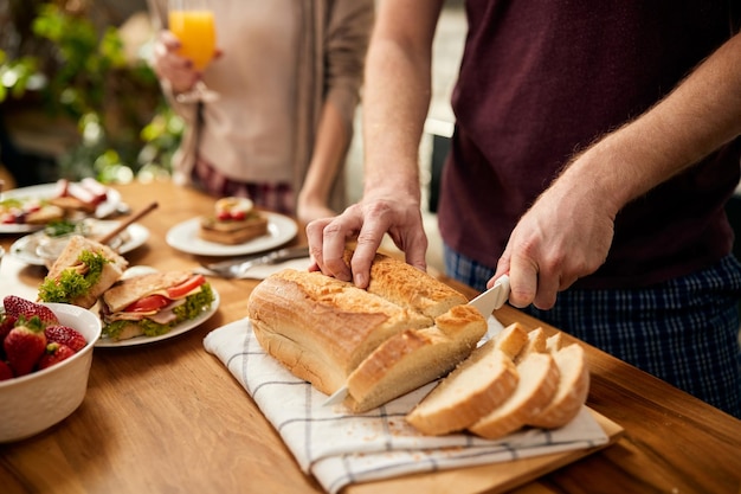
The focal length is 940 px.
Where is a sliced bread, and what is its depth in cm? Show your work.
Location: (466, 392)
Opposite edges: (418, 429), (510, 358)
Apparent span = √((510 - 418)² + (429 - 358)²) = 116 px
Real span ≈ 9.8 cm
Distance from the camera = focal length × real span / apparent span = 940 × 9.8 / 116 = 79.4 cm
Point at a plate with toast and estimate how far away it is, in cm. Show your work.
Location: (220, 245)
Opposite edges: (166, 241), (297, 232)
Apparent span = √((297 - 166)² + (241 - 232)²) = 131 px
Real span ≈ 18.2 cm
Distance from the camera = focal length × real span / apparent span = 940 × 18.2 / 131 = 130.6 cm
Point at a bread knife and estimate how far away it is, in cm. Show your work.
Location: (478, 303)
Opposite edges: (322, 405), (507, 287)
Apparent span = √((507 - 322)² + (405 - 287)²) = 219 px
Real span ≈ 20.4 cm
Distance from the camera = focal length × real span / apparent span = 940 × 20.4 / 219 = 87.6 cm
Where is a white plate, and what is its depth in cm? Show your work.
Location: (33, 241)
Opposite edges: (11, 250), (148, 232)
Apparent span = √((148 - 11)² + (250 - 232)²) = 138 px
Real span ≈ 18.0 cm
Distance from the camera = focal length × real span / apparent span = 940 × 18.0 / 138 = 122.6 cm
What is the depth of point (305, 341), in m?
0.876
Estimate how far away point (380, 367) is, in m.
0.811
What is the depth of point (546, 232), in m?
0.857
